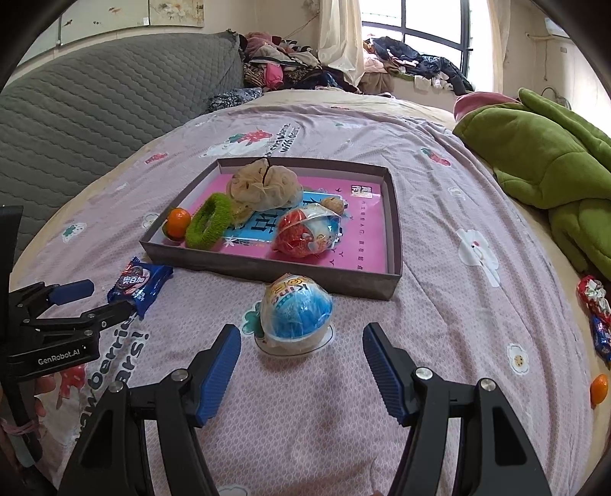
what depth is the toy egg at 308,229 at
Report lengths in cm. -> 21.6cm
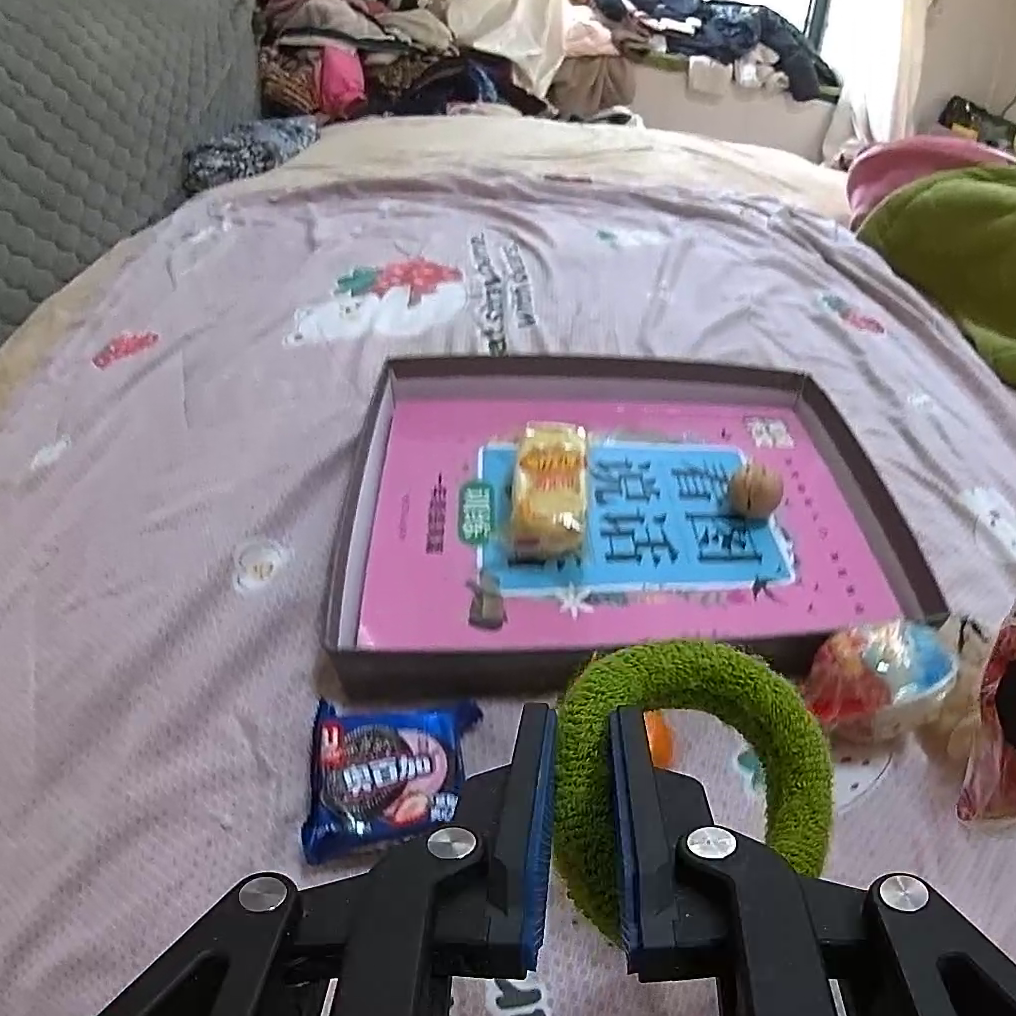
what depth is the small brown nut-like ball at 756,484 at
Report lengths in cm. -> 33.4cm
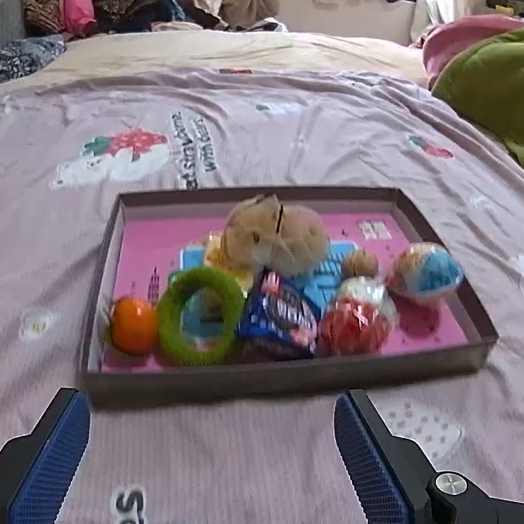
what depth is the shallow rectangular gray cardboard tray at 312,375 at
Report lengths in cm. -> 27.3cm
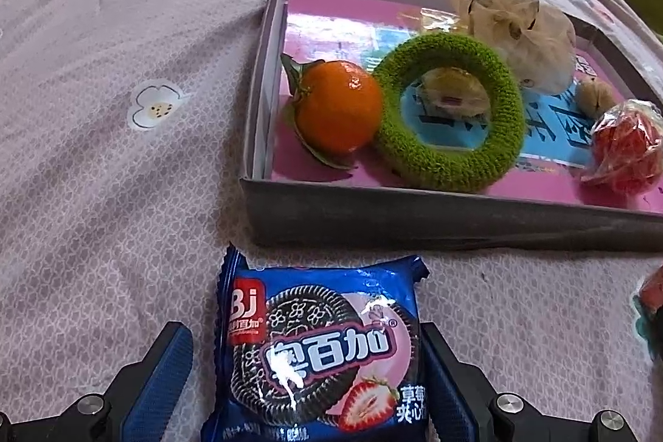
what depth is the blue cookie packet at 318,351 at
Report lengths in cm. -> 9.7cm
